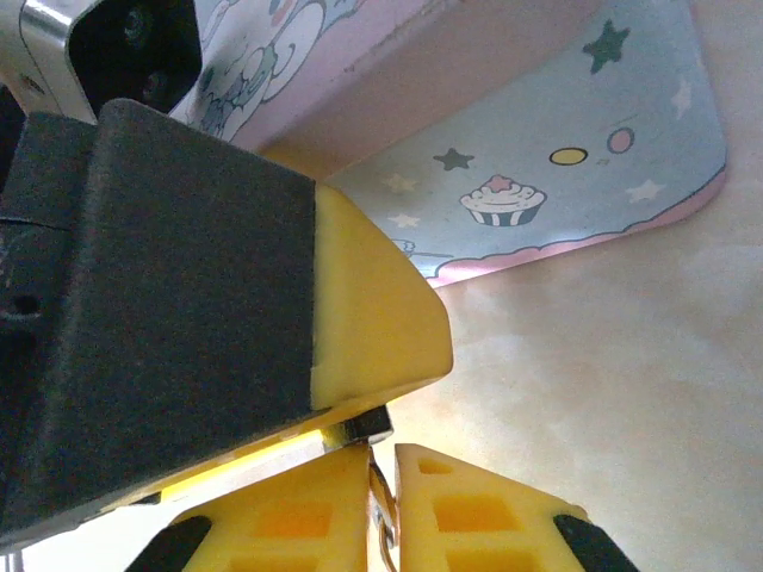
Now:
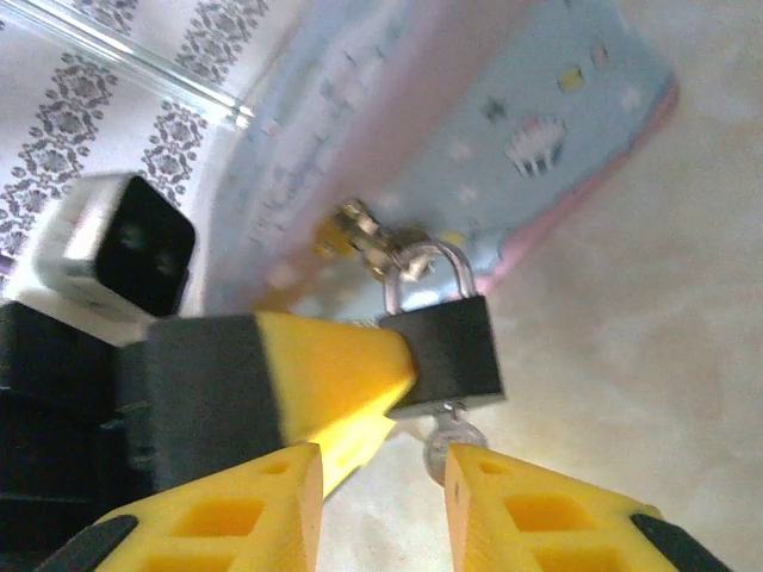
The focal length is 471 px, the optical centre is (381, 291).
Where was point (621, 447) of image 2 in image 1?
[683, 413]
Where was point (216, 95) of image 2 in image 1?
out of view
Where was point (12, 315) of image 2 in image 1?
moved
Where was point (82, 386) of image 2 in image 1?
out of view
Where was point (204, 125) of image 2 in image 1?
out of view
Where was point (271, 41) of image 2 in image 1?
out of view
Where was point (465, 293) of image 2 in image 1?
moved
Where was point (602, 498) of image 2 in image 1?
on the gripper
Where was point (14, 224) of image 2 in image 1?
out of view
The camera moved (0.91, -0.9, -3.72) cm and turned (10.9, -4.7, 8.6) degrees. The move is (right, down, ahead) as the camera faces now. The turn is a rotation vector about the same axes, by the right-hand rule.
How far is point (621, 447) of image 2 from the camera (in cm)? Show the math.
Match in image 1: (683, 413)
Lens distortion: small
Without the rotation = (683, 413) rotated by (-10.9, 4.7, -8.6) degrees = (787, 468)
Shift in x = 787 - 621 = 166 px
Pixels from centre = 787 - 381 = 406 px
Depth = (focal length * move right - pixels from centre * move ahead) / shift = (471 * 0.91 - 406 * (-3.72)) / 166 = (428.61 - (-1510.32)) / 166 = 1938.93 / 166 = 11.7 cm
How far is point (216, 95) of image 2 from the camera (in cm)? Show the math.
Match in image 1: out of view, so can't triangulate
Estimated depth ≈ 73.3 cm
